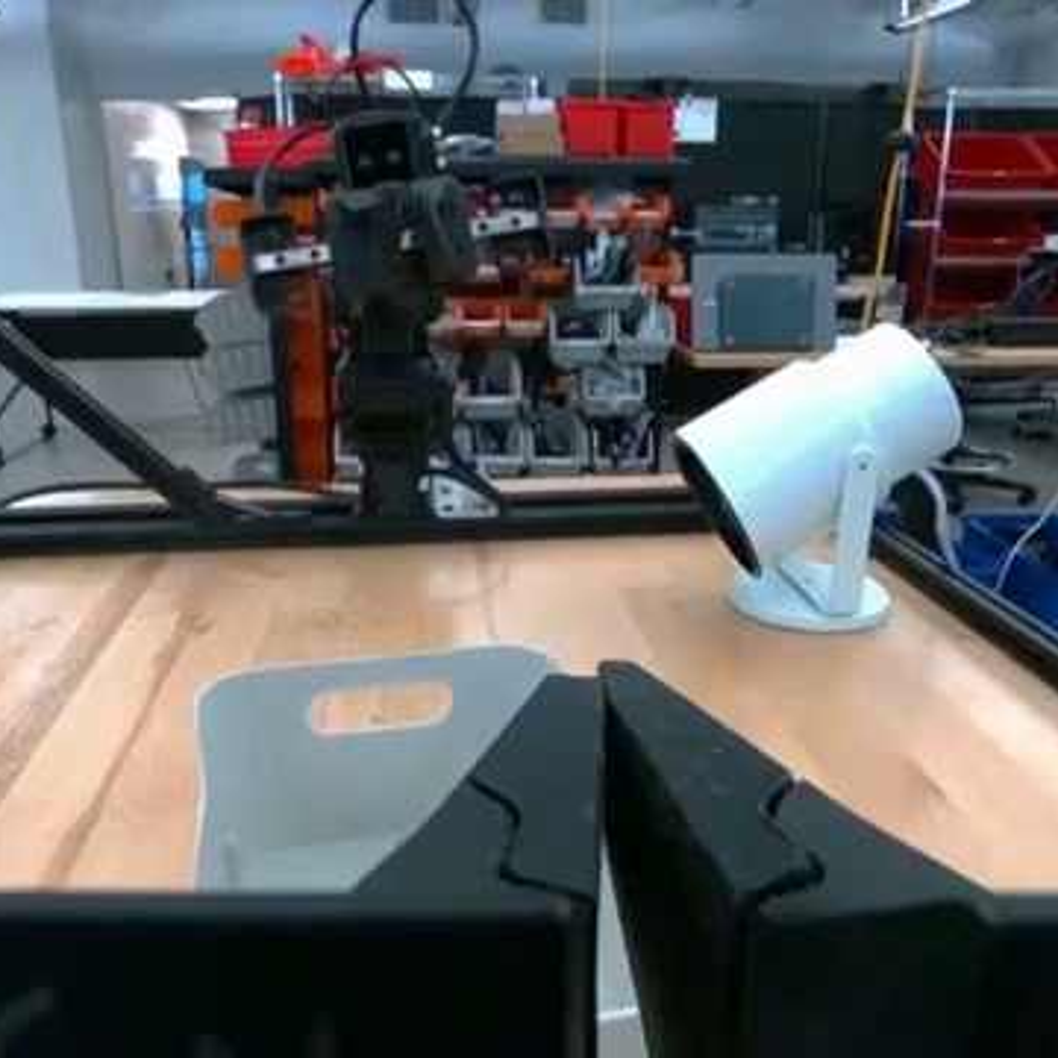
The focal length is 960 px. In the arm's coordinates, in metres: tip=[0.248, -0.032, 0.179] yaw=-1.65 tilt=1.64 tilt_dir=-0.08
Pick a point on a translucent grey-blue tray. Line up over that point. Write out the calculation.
Translucent grey-blue tray: pixel (368, 756)
Spot straight below the gripper: below the image
Error right in the image ≈ -0.066 m
Error up in the image ≈ 0.244 m
Image right, in the arm's axes = (cos(yaw), sin(yaw)) = (cos(-1.65), sin(-1.65)) = (-0.079, -0.997)
Image up, in the arm's axes = (-sin(yaw), cos(yaw)) = (0.997, -0.079)
Move = error right * image right + error up * image up = -0.066 * (-0.079, -0.997) + 0.244 * (0.997, -0.079) = (0.248, 0.047) m
New position = tip + move = (0.248, -0.032) + (0.248, 0.047) = (0.496, 0.015) m
Length of the move = sqrt(0.248^2 + 0.047^2) = 0.252 m
Lined up already (within 0.02 m)? 0.252 >= 0.02, so no
